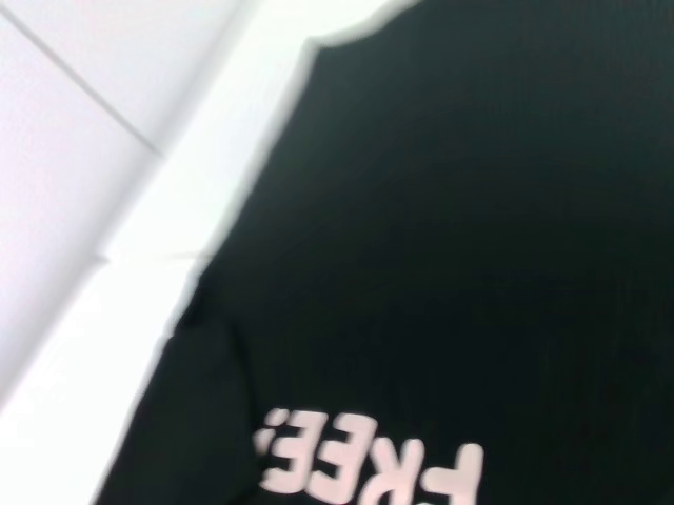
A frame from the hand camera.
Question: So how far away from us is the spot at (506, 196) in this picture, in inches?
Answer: I'd estimate 17.1in.

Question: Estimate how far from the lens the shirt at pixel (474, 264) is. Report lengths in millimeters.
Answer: Looks like 414mm.

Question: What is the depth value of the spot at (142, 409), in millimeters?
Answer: Its depth is about 531mm.

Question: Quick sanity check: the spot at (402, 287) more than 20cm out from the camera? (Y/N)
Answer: Y

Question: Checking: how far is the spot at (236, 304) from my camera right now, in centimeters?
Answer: Close to 54.8cm.

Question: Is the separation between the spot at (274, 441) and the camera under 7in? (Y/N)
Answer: N

